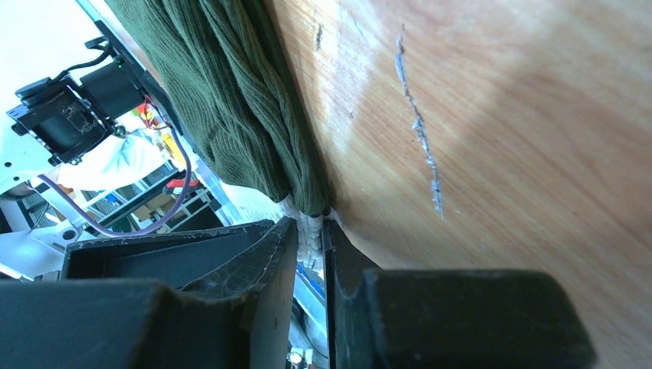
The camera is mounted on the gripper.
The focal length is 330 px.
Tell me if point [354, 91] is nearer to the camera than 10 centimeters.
Yes
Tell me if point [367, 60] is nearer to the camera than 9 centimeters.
Yes
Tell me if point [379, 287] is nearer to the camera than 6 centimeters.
Yes
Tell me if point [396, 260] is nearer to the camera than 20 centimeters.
Yes
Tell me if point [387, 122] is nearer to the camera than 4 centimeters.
No
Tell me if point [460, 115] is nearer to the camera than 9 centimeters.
Yes
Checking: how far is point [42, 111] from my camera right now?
About 37.1 centimeters
